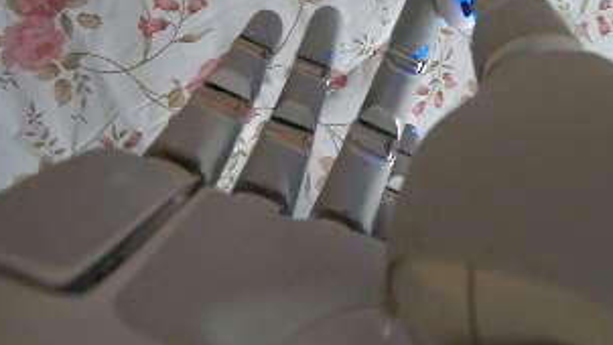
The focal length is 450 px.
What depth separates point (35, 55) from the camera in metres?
0.512

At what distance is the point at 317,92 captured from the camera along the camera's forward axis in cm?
15.5

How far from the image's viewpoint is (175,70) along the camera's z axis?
0.523 metres

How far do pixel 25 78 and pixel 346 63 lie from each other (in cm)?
34.3

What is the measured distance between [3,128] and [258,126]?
0.258m

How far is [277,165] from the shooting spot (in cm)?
13.0

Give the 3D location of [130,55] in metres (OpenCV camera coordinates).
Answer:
(-0.188, -0.121, 0.517)

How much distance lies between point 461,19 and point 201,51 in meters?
0.435

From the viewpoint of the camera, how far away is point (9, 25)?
0.505 meters

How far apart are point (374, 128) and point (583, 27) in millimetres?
582

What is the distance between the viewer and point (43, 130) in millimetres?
525

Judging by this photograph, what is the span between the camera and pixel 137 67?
51.9 cm

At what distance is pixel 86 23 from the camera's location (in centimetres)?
50.9

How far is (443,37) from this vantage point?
1.807 ft

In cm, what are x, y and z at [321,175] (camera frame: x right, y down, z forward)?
(2.2, 0.2, 55.3)

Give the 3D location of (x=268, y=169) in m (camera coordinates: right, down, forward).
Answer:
(-0.009, -0.001, 0.128)
